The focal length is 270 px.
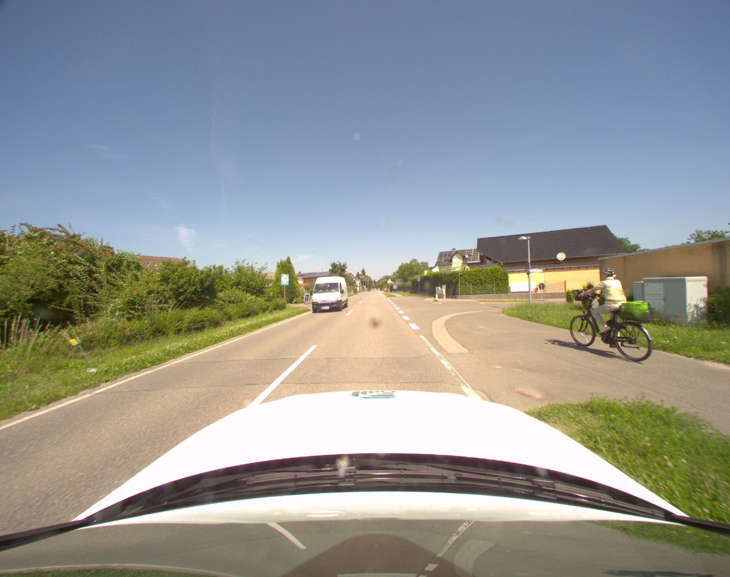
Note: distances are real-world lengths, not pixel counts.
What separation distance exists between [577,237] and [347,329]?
36.9m

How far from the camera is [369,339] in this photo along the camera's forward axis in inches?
316

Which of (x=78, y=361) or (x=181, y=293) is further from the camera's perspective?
(x=181, y=293)

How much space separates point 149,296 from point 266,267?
916 cm

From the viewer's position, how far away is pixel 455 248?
75528mm

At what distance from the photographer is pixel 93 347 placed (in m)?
6.90

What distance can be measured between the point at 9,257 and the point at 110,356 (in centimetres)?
513

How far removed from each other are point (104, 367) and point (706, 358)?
1167 cm

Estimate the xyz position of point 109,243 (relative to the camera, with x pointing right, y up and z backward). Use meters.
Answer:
(-10.38, 1.71, -10.86)

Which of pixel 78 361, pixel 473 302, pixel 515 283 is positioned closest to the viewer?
pixel 78 361

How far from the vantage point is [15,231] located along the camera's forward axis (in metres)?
9.74

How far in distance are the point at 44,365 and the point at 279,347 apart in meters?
4.60

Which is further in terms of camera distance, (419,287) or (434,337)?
(419,287)

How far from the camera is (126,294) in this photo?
9.12m

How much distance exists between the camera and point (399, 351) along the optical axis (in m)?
6.45

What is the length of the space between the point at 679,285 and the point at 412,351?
29.2 ft

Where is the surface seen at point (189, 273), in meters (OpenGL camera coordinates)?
(-7.46, 0.56, -11.29)

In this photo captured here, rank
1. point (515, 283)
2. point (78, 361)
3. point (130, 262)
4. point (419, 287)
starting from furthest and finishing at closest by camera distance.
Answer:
point (419, 287) > point (515, 283) > point (130, 262) > point (78, 361)

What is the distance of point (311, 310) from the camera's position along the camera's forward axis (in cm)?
2037

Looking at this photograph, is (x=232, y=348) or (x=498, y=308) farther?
(x=498, y=308)

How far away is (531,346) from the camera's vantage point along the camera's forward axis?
6449 mm

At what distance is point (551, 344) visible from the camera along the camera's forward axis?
6507mm

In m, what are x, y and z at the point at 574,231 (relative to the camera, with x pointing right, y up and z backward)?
(26.50, 7.06, -35.47)
